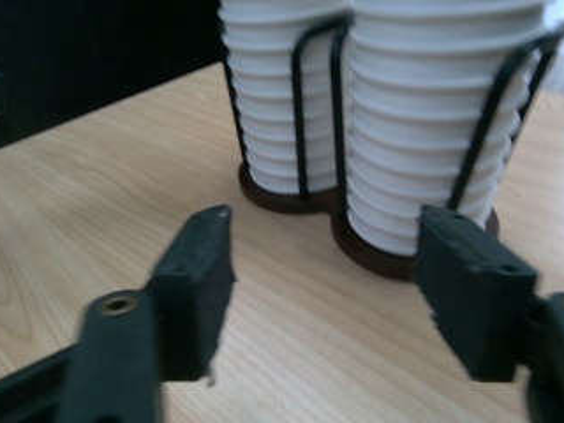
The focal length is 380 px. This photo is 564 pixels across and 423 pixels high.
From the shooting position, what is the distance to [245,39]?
0.231 meters

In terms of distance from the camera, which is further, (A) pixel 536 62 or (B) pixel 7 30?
(B) pixel 7 30

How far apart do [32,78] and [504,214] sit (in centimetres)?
120.2

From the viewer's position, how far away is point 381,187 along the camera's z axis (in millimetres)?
206

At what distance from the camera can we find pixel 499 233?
0.235m

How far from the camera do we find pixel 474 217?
21.1cm

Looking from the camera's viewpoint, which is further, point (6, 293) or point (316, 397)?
point (6, 293)

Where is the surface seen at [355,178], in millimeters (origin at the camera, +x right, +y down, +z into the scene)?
(43, -19, 224)

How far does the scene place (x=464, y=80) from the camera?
156 mm

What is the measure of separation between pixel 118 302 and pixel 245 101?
0.703 feet

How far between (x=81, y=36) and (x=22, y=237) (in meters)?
1.005

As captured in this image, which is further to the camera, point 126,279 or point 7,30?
point 7,30

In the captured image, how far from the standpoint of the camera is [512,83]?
15.6 cm

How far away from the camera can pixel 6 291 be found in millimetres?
256

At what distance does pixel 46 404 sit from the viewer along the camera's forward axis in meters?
0.062

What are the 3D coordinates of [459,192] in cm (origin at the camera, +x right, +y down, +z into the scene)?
(8.7, -0.9, 18.6)

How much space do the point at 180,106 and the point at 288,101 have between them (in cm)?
27.6

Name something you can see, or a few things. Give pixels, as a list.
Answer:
- wire holder (333, 115)
